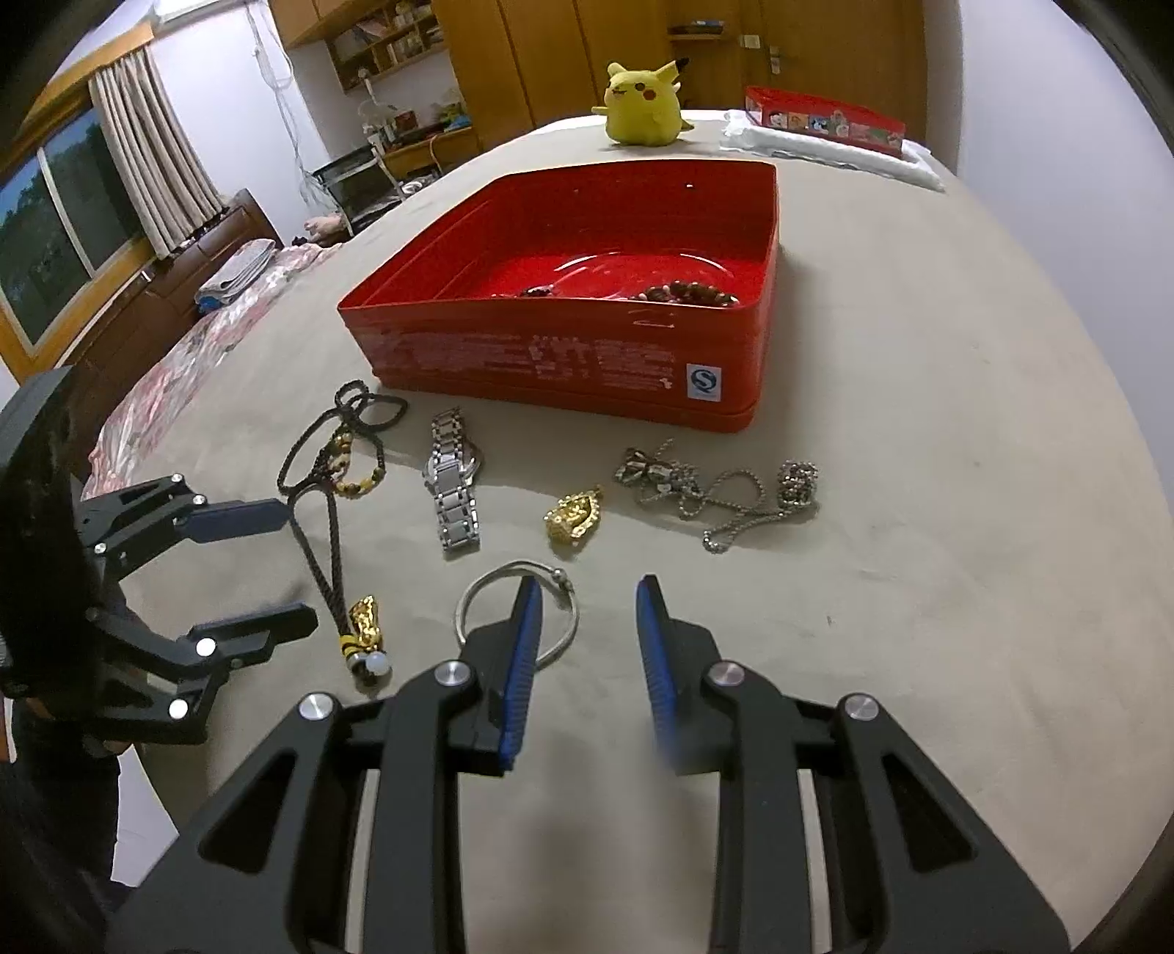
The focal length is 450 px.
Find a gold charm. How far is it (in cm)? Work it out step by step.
Position in the image: (572, 518)
Opposite edges: (546, 528), (600, 510)
Apparent size = sqrt((600 - 546)**2 + (528 - 510)**2) = 57 px
Real size ~ 2.4 cm
Depth = focal length * real size / apparent size = 450 * 2.4 / 57 = 18.9 cm
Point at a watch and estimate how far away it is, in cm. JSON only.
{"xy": [454, 459], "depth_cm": 21.7}
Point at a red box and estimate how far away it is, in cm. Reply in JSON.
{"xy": [442, 319], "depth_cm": 20.9}
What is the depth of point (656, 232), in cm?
33.4
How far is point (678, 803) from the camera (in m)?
0.12
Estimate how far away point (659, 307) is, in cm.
16.2
